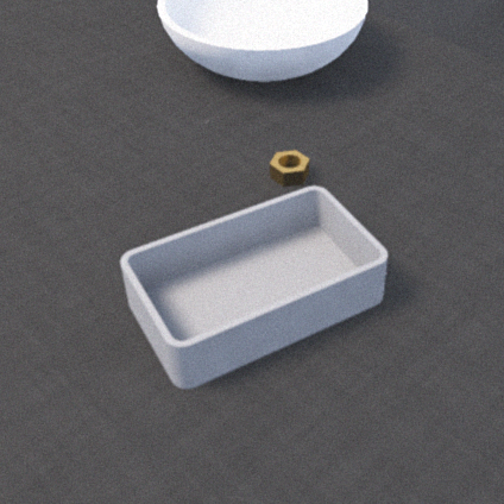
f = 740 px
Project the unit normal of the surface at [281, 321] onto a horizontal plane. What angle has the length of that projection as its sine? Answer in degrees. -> 90
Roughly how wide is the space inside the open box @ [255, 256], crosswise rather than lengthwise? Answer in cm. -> 3.8
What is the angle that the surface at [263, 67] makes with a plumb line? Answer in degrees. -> 28
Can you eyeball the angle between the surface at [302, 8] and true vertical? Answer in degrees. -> 45
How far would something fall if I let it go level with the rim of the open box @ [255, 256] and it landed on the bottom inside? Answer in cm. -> 1.6
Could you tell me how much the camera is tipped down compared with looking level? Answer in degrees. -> 43
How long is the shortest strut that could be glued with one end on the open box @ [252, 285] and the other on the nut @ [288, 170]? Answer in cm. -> 2.3
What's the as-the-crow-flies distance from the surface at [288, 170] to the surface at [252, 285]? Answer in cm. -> 5.5
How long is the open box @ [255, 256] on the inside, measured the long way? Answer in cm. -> 6.6
